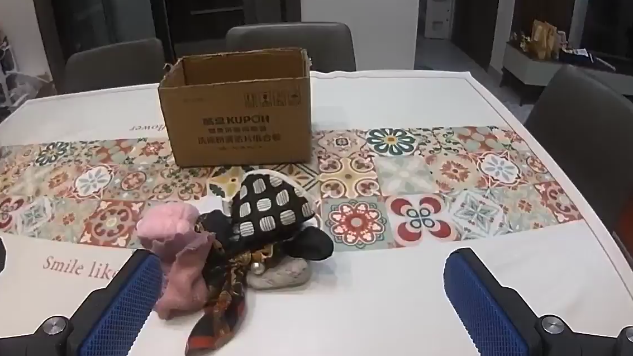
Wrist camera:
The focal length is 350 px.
The real-world width of the box located at (240, 107) is close to 228 mm.
Between the box located at (240, 107) and the fluffy pink cloth located at (165, 228), the nearer to the camera turns out to be the fluffy pink cloth.
